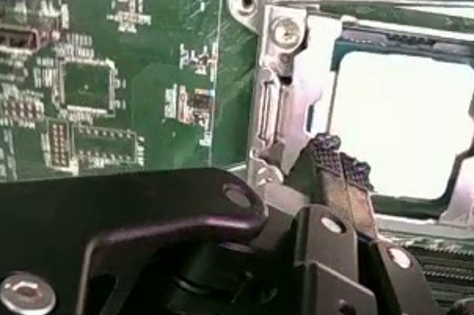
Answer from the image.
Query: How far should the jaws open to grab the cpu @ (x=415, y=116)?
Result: around 4.1 centimetres
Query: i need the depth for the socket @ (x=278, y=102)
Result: around 18.2 centimetres
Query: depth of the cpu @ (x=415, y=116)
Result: around 17.9 centimetres
